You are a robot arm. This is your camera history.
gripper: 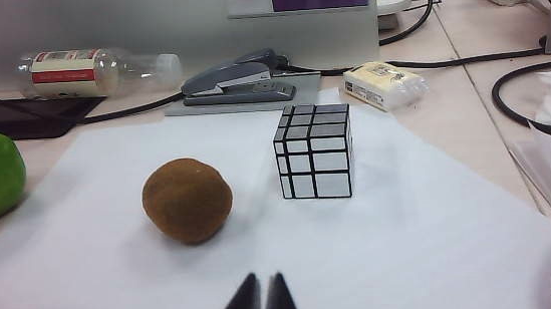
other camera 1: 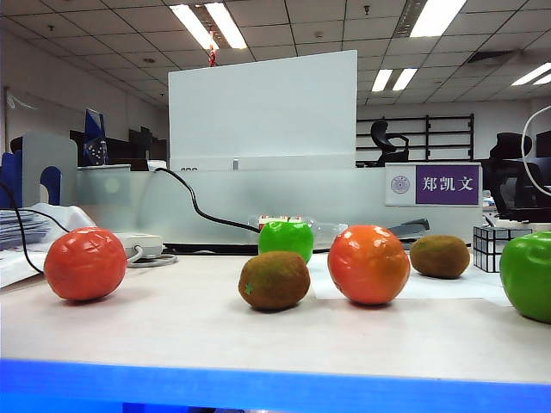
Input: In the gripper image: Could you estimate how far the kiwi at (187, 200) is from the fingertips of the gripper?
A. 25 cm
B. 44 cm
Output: A
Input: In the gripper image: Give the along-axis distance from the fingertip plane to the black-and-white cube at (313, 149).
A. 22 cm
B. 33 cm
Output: A
